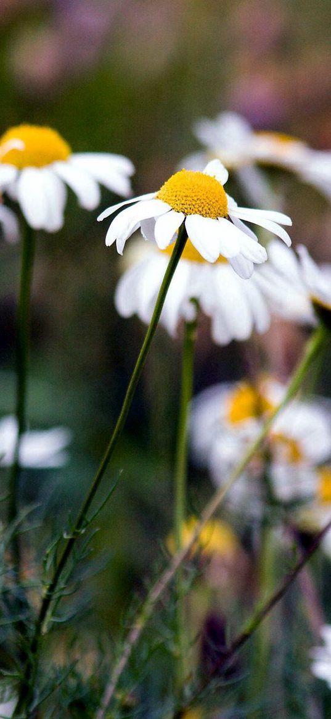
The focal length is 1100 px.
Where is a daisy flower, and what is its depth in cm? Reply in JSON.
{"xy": [197, 218], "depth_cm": 19.3}
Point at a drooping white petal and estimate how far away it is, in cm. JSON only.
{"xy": [53, 199], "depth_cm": 24.8}
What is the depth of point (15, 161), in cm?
25.5
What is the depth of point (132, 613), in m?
0.249
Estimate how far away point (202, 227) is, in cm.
19.1
